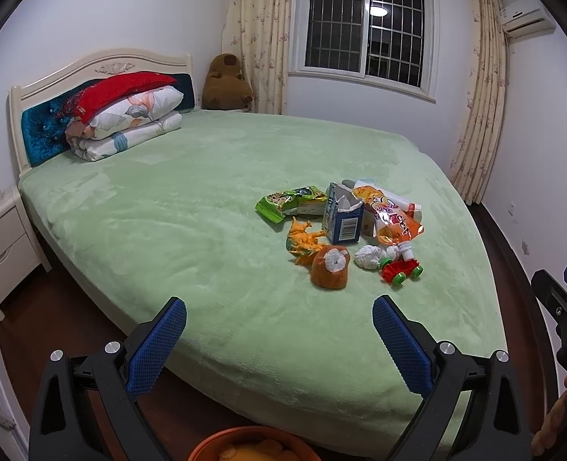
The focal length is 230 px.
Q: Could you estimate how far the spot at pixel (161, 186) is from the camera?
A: 532 mm
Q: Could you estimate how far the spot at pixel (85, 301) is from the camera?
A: 729 mm
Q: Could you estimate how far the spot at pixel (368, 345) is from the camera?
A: 213 mm
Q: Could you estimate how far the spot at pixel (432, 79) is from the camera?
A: 1550 mm
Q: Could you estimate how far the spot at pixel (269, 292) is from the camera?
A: 274 mm
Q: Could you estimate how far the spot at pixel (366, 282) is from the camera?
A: 291 mm
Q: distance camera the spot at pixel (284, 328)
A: 233 mm
